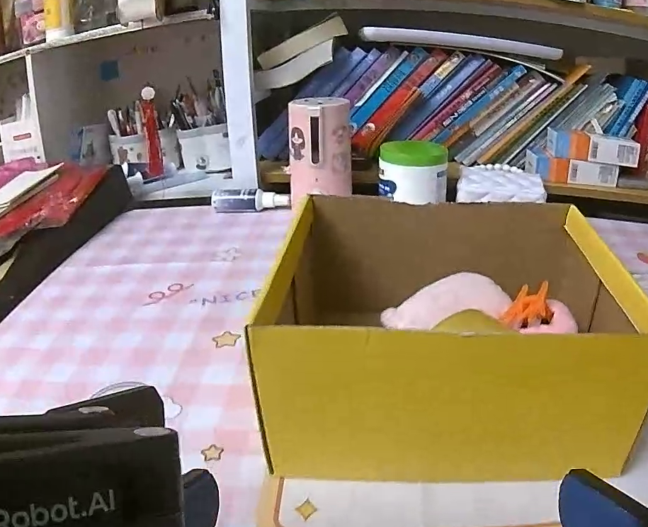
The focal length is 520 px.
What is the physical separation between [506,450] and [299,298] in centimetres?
19.2

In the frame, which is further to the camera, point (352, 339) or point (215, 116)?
point (215, 116)

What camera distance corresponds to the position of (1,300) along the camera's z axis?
0.58 metres

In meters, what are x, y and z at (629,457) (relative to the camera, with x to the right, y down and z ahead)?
(0.216, 0.132, 0.310)

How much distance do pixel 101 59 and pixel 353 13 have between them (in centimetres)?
57.8

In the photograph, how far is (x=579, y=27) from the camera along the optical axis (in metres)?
0.76

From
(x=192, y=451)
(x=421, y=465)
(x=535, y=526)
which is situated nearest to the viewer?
(x=535, y=526)

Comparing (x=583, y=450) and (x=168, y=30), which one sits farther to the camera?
(x=168, y=30)

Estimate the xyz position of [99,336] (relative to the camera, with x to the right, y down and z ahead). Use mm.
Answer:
(-225, 65, 491)

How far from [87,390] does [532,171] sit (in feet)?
2.22

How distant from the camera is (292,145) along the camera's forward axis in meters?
0.70

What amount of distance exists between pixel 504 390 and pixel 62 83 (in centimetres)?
98.7

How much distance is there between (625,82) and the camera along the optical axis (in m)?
0.74

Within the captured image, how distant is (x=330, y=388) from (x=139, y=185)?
0.72 meters

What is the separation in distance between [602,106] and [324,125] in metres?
0.46

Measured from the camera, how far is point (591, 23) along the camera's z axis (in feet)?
2.35

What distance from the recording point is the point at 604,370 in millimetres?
262

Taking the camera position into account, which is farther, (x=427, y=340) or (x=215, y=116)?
(x=215, y=116)

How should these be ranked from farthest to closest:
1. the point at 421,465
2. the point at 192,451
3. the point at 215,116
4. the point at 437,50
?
1. the point at 215,116
2. the point at 437,50
3. the point at 192,451
4. the point at 421,465

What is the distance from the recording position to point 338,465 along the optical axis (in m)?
0.32

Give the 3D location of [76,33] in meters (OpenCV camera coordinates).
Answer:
(-0.446, -0.424, 0.814)

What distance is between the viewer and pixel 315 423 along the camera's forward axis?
0.31 m

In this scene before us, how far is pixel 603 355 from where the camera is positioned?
10.17 inches
